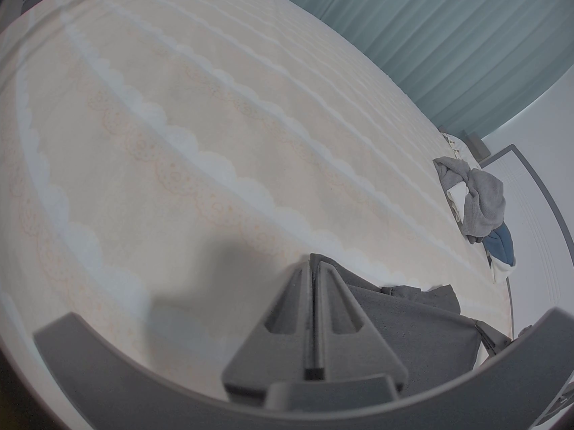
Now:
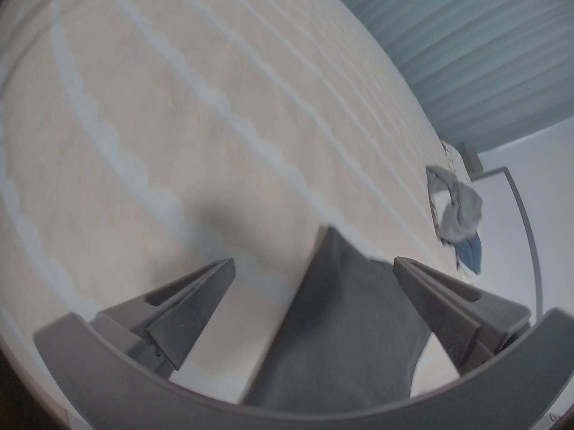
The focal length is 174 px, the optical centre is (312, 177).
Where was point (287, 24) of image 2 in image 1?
[248, 33]
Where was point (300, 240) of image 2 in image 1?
[270, 285]
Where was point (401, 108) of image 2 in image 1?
[393, 104]
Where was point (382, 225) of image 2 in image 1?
[397, 238]
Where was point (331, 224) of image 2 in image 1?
[320, 253]
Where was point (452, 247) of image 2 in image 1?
[480, 243]
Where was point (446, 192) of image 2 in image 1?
[462, 183]
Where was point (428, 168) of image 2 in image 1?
[436, 161]
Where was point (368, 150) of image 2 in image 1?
[361, 149]
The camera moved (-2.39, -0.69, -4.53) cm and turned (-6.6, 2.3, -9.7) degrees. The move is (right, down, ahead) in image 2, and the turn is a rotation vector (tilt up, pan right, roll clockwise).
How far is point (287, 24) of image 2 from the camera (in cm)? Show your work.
In image 1: (248, 33)
Lens distortion: too large to triangulate
Depth ≈ 22.2 cm
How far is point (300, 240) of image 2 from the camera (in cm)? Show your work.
In image 1: (270, 285)
Lens distortion: too large to triangulate
Depth ≈ 12.9 cm
